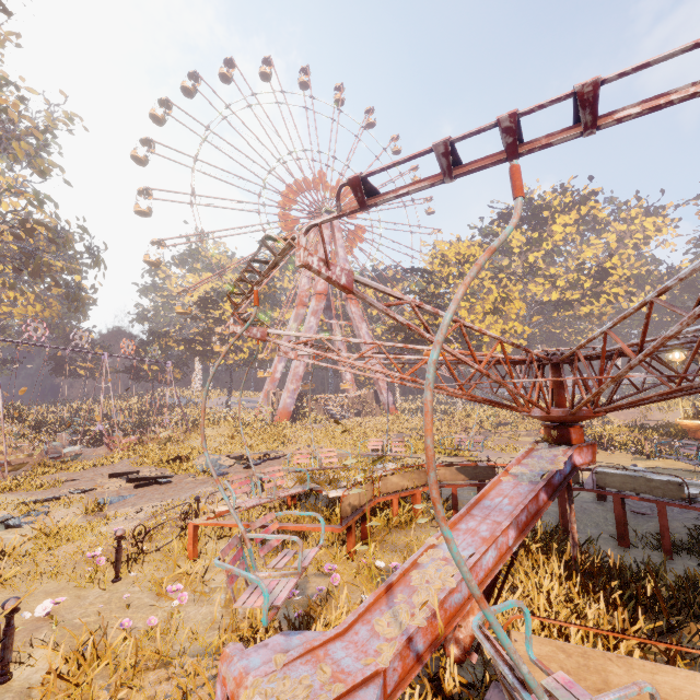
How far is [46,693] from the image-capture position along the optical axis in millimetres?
3441

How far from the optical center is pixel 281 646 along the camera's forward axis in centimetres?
297

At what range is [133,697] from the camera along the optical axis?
3.37 m

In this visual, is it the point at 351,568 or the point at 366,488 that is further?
the point at 366,488

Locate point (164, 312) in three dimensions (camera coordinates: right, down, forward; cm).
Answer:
(-4191, -853, 7912)

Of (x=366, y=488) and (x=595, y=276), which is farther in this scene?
(x=595, y=276)

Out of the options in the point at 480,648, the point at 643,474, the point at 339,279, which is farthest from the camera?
the point at 643,474

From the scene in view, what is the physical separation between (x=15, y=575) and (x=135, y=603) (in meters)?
2.38

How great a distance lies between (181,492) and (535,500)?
1160 centimetres

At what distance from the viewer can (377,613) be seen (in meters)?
3.22

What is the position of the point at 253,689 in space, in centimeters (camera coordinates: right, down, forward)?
(-70, 246, 254)

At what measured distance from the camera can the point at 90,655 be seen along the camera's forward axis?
377 centimetres

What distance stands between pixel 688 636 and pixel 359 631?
403 cm

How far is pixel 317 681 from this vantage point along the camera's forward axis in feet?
8.48

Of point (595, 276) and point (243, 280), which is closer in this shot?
point (243, 280)

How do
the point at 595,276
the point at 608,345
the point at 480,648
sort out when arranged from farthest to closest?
the point at 608,345 > the point at 595,276 > the point at 480,648

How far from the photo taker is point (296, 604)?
16.0 ft

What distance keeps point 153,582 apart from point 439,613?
14.6 feet

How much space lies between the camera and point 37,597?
5105 mm

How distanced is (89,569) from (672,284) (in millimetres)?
8133

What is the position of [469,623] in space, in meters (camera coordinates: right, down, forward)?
(1.23, 2.82, 3.60)

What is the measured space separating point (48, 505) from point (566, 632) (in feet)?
41.6

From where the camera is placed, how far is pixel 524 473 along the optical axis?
4.76m
